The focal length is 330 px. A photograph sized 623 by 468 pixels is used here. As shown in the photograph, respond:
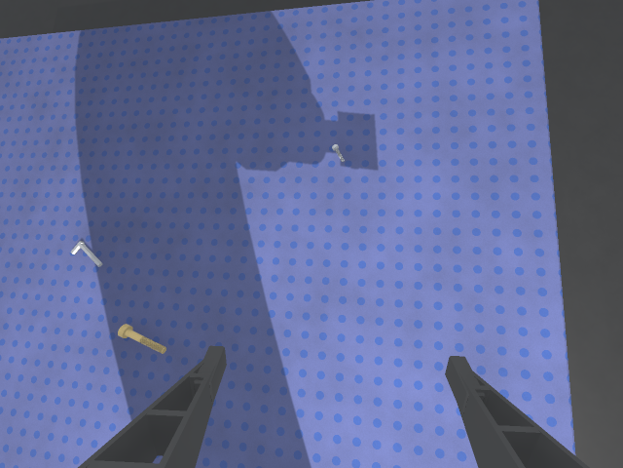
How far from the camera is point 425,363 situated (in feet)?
0.828

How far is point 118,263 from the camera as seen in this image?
0.315 meters

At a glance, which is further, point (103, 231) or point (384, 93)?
point (103, 231)

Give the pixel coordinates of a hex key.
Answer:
[87, 252]

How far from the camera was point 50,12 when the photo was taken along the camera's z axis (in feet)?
4.683

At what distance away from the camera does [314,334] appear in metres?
0.271

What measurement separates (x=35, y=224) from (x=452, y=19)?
0.455 m

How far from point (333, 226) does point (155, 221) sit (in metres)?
0.171

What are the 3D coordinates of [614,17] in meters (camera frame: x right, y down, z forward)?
(0.911, -0.651, 0.998)

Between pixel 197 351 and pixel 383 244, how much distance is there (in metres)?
0.183

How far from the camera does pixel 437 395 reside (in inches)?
9.71

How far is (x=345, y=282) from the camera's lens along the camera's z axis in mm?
275

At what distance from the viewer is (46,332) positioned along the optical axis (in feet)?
1.031

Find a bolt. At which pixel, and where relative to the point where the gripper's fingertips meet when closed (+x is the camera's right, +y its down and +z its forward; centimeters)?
(336,149), offset (1.3, -12.2, 16.9)

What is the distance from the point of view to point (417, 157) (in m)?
0.285

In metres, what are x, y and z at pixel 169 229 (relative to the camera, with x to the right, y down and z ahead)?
(-0.133, -0.004, 0.313)

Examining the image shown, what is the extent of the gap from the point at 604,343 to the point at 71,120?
118.0 centimetres

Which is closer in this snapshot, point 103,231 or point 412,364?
point 412,364

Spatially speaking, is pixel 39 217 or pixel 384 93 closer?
pixel 384 93
